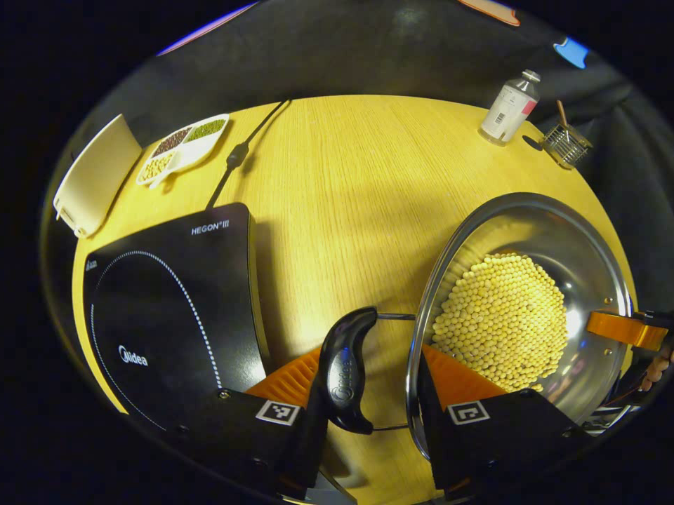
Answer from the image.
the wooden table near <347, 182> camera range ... 9.1 inches
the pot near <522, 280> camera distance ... 6.0 inches
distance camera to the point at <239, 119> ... 12.0 inches
